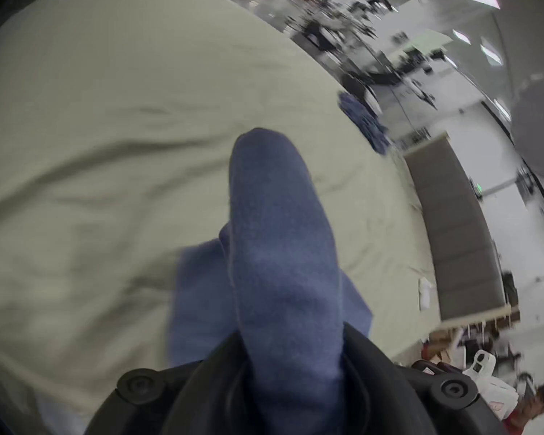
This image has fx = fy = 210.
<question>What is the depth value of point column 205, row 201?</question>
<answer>Around 0.232 meters</answer>
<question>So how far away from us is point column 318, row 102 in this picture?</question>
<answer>Around 0.563 meters</answer>
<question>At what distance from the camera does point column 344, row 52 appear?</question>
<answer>Around 3.056 meters</answer>
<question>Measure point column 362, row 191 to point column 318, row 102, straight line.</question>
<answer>Around 0.311 meters</answer>
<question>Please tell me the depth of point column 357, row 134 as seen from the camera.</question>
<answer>Around 0.680 meters</answer>
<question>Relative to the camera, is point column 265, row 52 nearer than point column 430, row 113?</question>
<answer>Yes</answer>
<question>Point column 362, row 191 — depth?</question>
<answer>Around 0.514 meters</answer>
